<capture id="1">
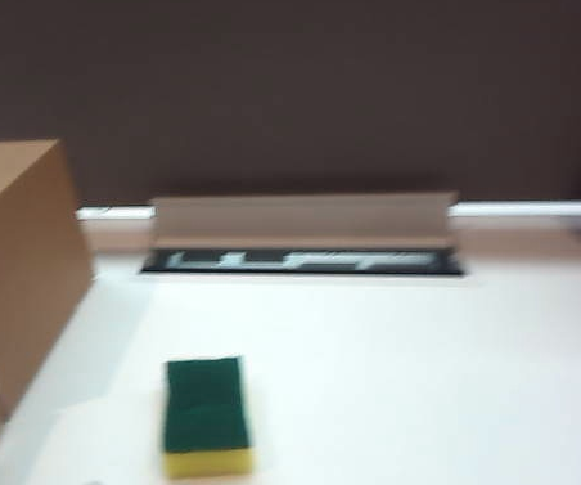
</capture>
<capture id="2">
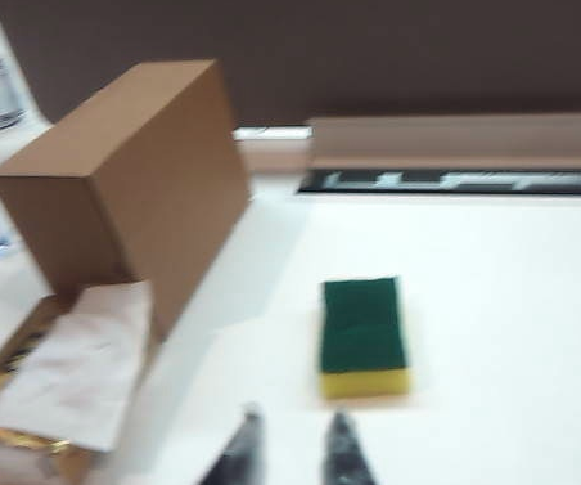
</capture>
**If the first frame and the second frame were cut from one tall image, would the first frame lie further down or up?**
up

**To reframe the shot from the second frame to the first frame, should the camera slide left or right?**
right

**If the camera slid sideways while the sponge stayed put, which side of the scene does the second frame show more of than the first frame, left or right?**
left

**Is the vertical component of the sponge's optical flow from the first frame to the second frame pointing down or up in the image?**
up

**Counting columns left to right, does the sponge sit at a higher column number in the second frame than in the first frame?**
yes

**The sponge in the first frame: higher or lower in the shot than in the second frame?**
lower

